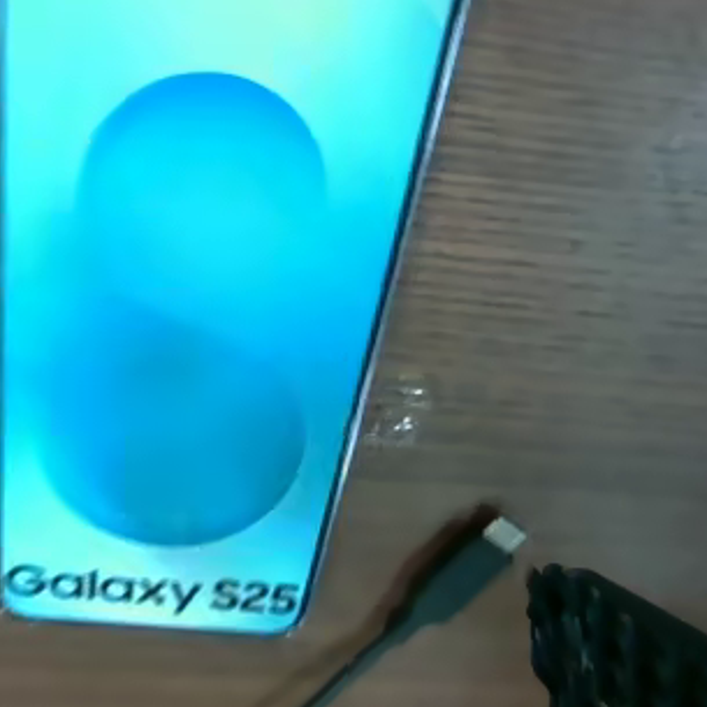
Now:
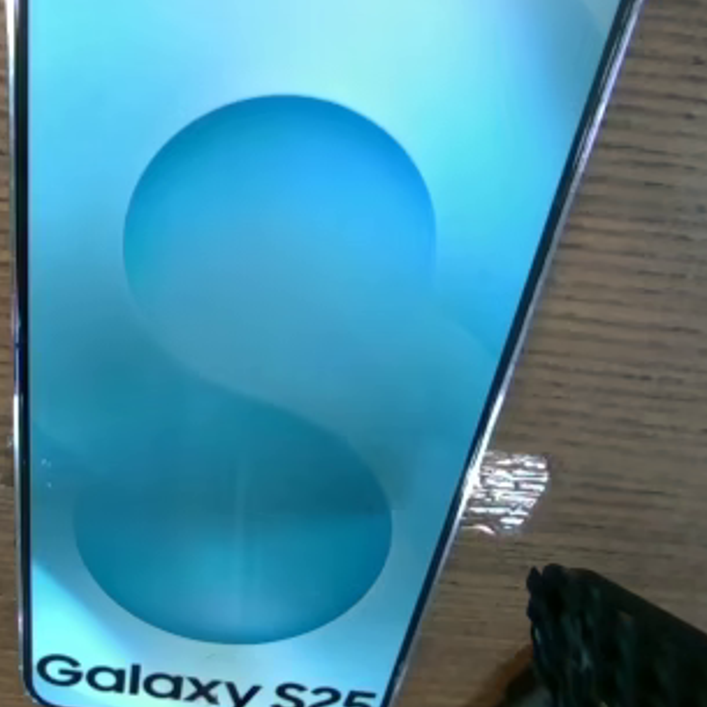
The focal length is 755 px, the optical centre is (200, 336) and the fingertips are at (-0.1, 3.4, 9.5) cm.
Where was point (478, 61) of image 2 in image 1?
[349, 46]
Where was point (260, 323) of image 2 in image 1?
[191, 257]
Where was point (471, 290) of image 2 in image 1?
[351, 234]
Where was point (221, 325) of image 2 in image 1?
[159, 259]
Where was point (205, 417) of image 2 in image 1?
[151, 346]
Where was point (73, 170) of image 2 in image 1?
[40, 131]
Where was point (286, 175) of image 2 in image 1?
[208, 135]
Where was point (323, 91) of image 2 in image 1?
[238, 70]
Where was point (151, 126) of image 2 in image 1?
[103, 96]
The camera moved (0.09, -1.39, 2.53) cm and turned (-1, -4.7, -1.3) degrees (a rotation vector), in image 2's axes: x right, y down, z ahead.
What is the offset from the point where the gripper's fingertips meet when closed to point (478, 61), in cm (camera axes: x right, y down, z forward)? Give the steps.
Same point in image 1: (349, 46)
Lens distortion: small
Corrected for the turn = (349, 46) rotated by (1, 4.7, 1.3) degrees = (423, 29)
Disparity in x = 423 - 478 = -55 px
Pixels from centre = 423 - 200 = 223 px
Depth = (focal length * move right - pixels from centre * move ahead) / disparity = (755 * 0.09 - 223 * 2.53) / (-55) = (67.95 - 564.19) / (-55) = -496.24 / (-55) = 9.0 cm
Right of the camera = (x - centre x) * depth / focal length = (478 - 200) * 9.0 / 755 = 3.3 cm
Down from the camera = (y - centre y) * depth / focal length = (61 - 336) * 9.0 / 755 = -3.3 cm
Offset = (right, down, depth) - fingertips = (3.3, -3.3, 9.0) - (-0.1, 3.4, 9.5) = (3.4, -6.7, -0.5) cm
If I closed now, would that point be between the fingertips? no
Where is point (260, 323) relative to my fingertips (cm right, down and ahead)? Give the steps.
Same point in image 1: (191, 257)
Lens distortion: small
Corrected for the turn = (191, 257) rotated by (1, 4.7, 1.3) degrees = (255, 244)
Disparity in y = 244 - 323 = -79 px
Pixels from centre = 244 - 336 = -92 px
Depth = (focal length * move down - pixels from centre * move ahead) / disparity = (755 * (-1.39) - (-92) * 2.53) / (-79) = (-1049.45 - (-232.76)) / (-79) = -816.69 / (-79) = 10.3 cm
Right of the camera = (x - centre x) * depth / focal length = (260 - 200) * 10.3 / 755 = 0.8 cm
Down from the camera = (y - centre y) * depth / focal length = (323 - 336) * 10.3 / 755 = -0.2 cm
Offset = (right, down, depth) - fingertips = (0.8, -0.2, 10.3) - (-0.1, 3.4, 9.5) = (0.9, -3.6, 0.8) cm
If I closed now, would that point be between the fingertips? no
